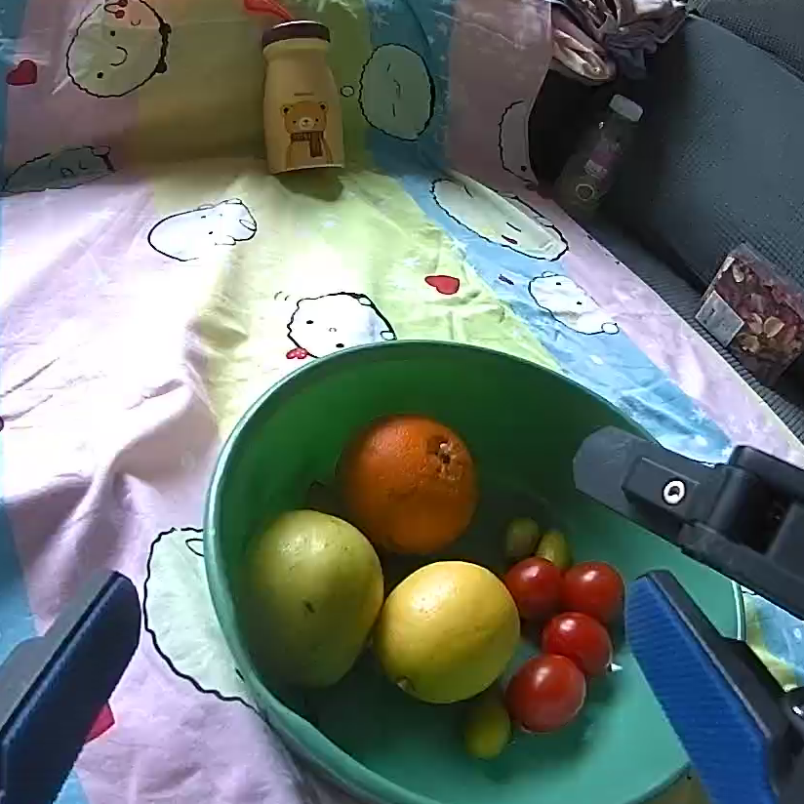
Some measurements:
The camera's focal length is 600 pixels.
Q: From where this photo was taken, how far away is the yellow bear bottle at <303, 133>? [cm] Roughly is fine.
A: approx. 45 cm
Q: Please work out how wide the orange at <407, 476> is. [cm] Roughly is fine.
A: approx. 6 cm
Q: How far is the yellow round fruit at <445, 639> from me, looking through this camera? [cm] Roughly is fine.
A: approx. 19 cm
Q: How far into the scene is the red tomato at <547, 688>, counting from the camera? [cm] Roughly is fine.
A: approx. 21 cm
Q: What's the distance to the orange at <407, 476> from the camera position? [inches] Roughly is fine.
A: approx. 9 in
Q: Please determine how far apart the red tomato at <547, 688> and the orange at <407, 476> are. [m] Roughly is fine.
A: approx. 0.10 m
